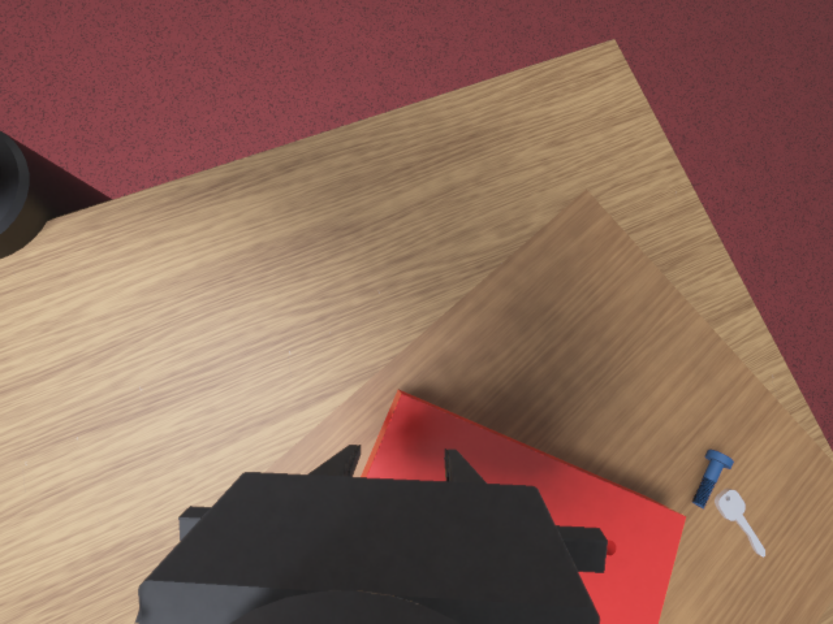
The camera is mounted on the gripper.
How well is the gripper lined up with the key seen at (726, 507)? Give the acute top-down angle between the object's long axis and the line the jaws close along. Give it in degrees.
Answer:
57 degrees
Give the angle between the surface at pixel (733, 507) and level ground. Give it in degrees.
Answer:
1 degree
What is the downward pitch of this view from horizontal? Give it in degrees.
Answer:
80 degrees
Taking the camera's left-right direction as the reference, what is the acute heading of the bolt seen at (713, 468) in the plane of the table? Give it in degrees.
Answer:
56 degrees
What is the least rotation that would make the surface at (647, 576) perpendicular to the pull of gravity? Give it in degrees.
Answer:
0 degrees
